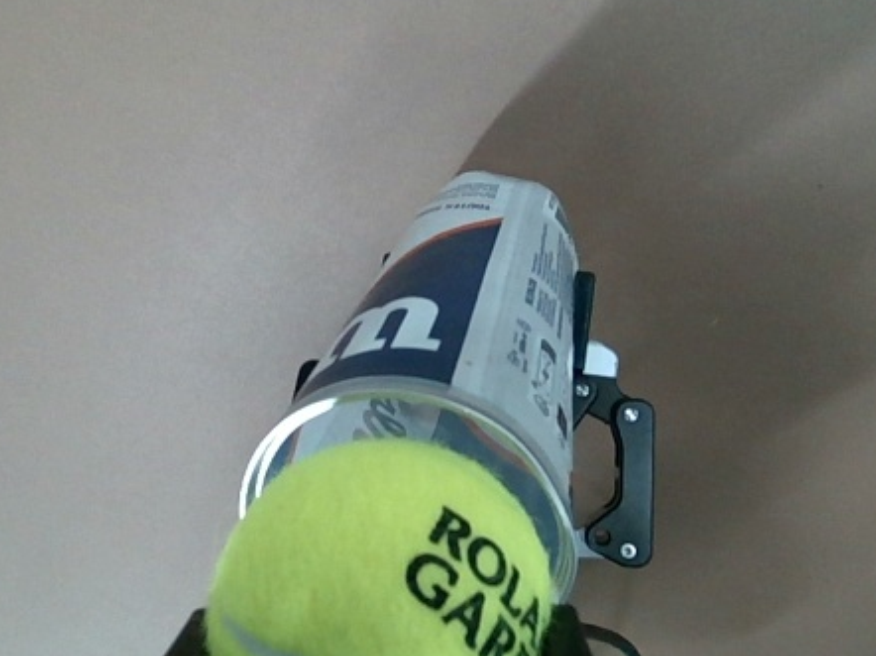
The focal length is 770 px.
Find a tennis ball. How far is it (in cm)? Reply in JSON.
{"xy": [379, 611], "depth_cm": 12.6}
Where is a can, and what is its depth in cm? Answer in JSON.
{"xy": [454, 355], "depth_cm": 17.6}
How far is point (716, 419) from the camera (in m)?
0.39
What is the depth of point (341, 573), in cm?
12.9
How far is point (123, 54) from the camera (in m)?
0.34
